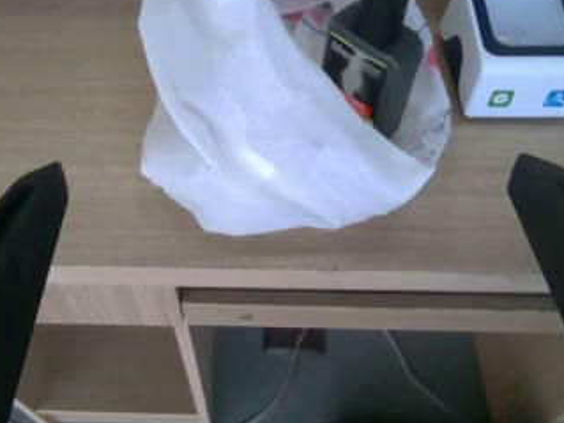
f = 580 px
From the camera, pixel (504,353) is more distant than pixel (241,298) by 51 centimetres.
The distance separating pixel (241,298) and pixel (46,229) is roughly 39 centimetres.
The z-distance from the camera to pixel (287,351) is 109 centimetres.
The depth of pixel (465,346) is 112 centimetres.
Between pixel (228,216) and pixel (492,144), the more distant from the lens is pixel (492,144).
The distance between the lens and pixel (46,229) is 11 centimetres.
